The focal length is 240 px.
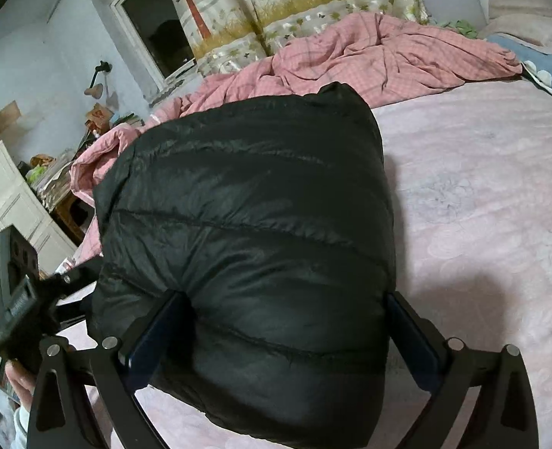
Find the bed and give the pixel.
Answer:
[495,203]

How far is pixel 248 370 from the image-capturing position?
0.080 m

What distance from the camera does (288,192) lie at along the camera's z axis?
0.105 meters

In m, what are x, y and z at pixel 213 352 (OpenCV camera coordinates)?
(-0.027, 0.054, 0.088)

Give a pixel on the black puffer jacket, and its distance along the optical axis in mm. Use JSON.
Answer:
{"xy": [244, 242], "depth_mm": 99}

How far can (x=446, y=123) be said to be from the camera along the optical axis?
26.9 centimetres

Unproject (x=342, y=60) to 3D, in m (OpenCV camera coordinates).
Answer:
(0.159, -0.396, 0.456)

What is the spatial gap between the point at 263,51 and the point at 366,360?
1.262 m

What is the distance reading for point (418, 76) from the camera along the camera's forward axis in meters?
0.346

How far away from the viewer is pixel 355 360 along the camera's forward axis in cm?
7.7

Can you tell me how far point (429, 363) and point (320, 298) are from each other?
0.049 m

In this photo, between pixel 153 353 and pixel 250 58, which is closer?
pixel 153 353

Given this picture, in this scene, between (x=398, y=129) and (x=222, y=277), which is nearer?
(x=222, y=277)

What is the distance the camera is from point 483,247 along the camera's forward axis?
13.2 centimetres

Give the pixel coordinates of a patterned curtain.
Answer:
(283, 6)

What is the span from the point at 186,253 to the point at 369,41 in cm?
71.1

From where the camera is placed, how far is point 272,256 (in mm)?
94

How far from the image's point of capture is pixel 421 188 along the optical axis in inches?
8.25

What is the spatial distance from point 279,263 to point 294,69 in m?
0.650

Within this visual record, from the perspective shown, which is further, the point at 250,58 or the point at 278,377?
the point at 250,58
